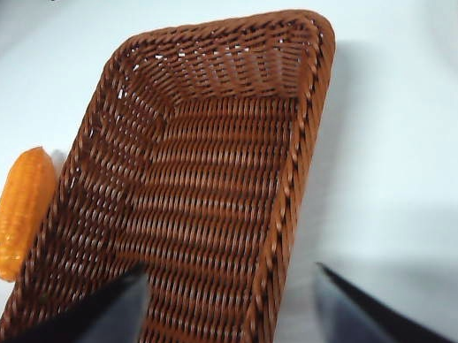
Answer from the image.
(1) If this photo were placed immediately to the right of another photo, would the corn at [30, 186] be closer to the join than to this photo's outer edge?
Solution: yes
(2) Which way, left or right, is the correct direction to pan the camera to centre the corn at [30, 186]?
Solution: left
